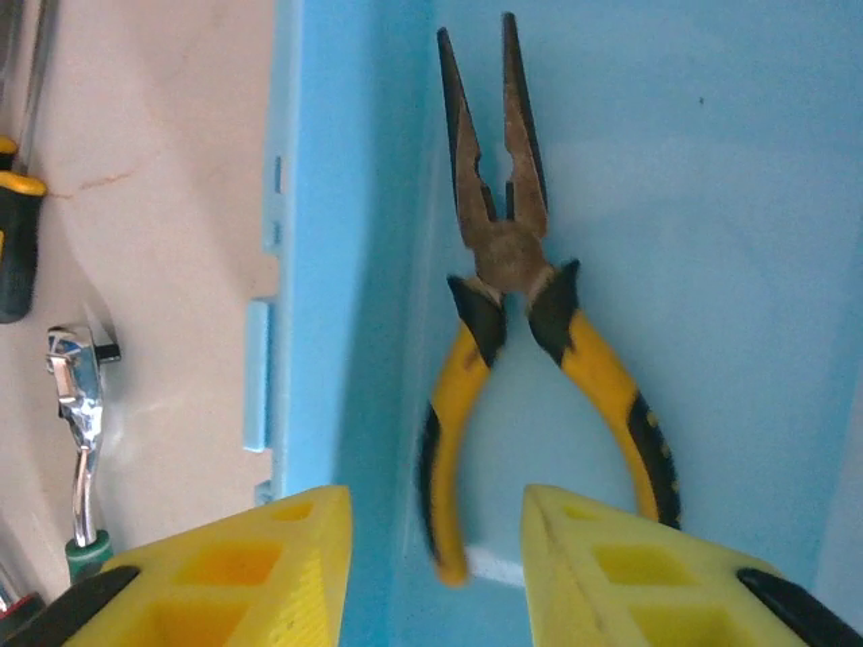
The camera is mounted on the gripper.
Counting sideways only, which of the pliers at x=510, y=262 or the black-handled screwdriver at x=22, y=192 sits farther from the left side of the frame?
The pliers.

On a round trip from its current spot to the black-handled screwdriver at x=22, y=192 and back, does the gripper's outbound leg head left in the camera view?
Yes.

